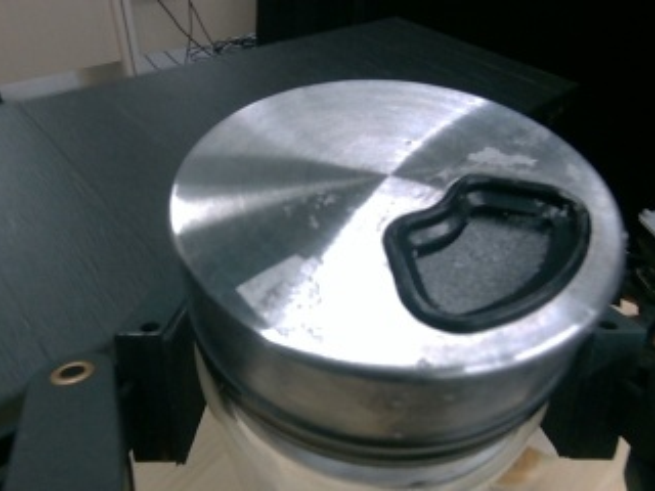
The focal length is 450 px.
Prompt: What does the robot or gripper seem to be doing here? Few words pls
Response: Gripping a lidded container

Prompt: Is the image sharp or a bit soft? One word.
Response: Soft

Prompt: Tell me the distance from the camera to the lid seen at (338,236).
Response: About 6.3 cm.

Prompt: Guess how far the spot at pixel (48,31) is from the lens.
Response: About 150.5 cm.

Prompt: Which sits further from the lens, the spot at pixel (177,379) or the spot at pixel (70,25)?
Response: The spot at pixel (70,25).

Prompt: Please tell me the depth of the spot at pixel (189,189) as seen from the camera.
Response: About 7.0 cm.

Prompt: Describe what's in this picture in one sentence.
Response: A close-up of a container with a round, shiny metal lid that has a black-rimmed opening, sitting between dark gripper fingers with a dark tabletop behind it.

